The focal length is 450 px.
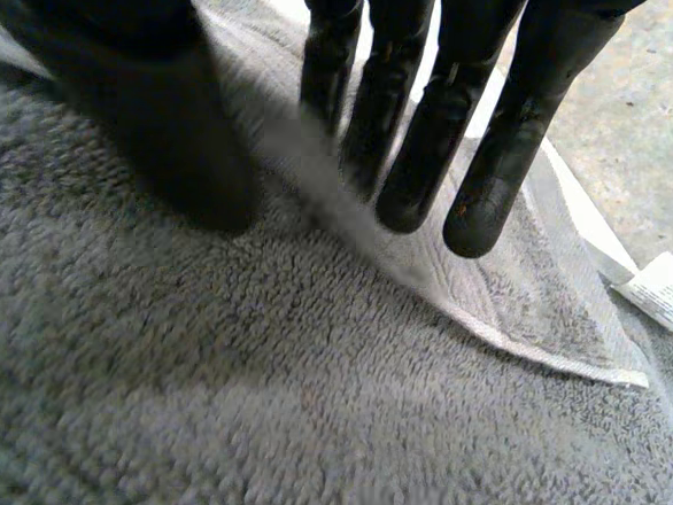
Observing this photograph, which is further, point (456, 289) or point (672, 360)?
point (672, 360)

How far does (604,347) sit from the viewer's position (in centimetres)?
16.9

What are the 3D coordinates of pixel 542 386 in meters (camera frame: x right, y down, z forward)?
(0.066, 0.043, 0.145)

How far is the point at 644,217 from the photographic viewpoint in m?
0.526

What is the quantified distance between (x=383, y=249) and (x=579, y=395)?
3.21 inches

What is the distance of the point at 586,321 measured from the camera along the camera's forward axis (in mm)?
174

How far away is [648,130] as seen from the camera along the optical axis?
1.756ft

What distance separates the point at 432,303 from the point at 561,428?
50mm

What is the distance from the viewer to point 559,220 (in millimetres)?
220

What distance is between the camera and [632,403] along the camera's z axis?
157mm

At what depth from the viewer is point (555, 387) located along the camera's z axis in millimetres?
147

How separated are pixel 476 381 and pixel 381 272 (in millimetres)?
41

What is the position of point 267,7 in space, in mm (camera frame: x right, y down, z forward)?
(-38, -135, 244)

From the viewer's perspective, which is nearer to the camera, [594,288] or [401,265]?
[401,265]

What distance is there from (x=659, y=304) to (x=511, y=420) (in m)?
0.222

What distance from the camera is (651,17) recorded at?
0.550 metres
